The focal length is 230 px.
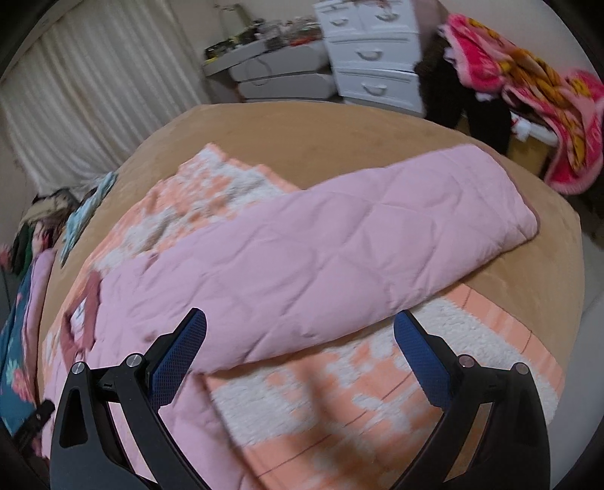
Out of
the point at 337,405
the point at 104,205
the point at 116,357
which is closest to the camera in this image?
the point at 337,405

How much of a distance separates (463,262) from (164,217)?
1.406ft

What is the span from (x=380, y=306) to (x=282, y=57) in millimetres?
1552

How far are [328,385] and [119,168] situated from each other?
5.224ft

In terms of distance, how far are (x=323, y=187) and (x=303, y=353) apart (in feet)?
0.536

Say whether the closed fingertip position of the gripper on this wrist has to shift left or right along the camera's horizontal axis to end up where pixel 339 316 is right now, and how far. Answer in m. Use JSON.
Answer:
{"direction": "right", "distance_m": 0.025}

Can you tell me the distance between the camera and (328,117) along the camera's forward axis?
15.68 inches

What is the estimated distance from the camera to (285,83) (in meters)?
1.256

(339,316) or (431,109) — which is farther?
(431,109)

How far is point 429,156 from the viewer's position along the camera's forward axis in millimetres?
223

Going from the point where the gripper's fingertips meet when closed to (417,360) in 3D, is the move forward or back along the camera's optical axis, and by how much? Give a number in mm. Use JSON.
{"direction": "back", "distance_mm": 50}

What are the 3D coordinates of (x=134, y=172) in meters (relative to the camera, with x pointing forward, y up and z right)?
(0.754, 0.315, -0.699)

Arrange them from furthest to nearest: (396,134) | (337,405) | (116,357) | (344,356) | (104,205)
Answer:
(104,205) > (396,134) > (116,357) > (344,356) > (337,405)

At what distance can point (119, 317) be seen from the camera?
0.781 ft

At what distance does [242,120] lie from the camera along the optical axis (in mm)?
565

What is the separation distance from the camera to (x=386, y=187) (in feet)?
0.705

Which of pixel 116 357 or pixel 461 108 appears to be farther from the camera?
pixel 461 108

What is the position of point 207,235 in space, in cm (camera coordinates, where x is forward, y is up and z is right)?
(24.7, 1.3, -10.6)

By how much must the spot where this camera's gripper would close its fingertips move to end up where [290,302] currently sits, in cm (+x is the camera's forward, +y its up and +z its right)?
(3.5, -0.4, -0.9)

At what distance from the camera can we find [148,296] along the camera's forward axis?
22.3cm

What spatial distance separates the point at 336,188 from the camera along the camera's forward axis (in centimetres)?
23.1

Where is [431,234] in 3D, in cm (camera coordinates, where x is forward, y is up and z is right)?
(16.6, 1.0, 10.5)

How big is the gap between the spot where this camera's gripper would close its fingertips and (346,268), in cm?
5.7

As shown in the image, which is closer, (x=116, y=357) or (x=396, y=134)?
(x=116, y=357)

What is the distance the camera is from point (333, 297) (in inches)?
6.33

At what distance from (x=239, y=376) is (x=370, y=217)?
181mm

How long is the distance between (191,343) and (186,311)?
0.105 metres
